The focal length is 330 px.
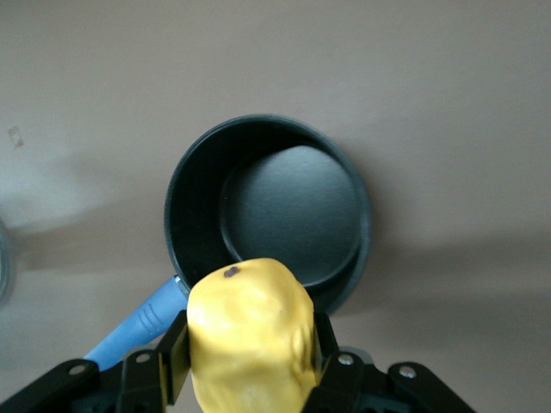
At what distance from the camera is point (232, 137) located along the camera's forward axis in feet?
1.010

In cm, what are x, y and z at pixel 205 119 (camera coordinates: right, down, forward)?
(-8.0, -9.8, 36.6)

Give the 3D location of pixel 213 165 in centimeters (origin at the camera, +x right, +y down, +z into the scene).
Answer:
(-6.2, -4.1, 32.6)

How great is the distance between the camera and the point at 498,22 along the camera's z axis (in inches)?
10.70

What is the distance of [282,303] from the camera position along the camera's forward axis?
0.135m

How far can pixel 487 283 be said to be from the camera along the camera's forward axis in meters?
0.288

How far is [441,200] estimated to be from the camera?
29.6 centimetres

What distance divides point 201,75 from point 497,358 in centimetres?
39.9

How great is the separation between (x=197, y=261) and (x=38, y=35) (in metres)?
0.392

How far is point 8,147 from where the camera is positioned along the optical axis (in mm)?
478

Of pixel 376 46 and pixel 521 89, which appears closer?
pixel 521 89

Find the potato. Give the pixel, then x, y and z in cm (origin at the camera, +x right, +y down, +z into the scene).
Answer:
(250, 335), at (-1.1, 5.0, 13.0)

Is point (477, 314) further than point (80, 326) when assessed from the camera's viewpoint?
No

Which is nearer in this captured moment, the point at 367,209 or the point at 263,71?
the point at 367,209

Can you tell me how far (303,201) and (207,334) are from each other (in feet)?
0.687

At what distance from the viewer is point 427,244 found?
0.991ft

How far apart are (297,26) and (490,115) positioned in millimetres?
195

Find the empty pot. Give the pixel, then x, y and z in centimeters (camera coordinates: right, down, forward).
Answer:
(284,216), at (0.7, 0.9, 33.5)

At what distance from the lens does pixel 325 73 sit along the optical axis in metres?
0.321
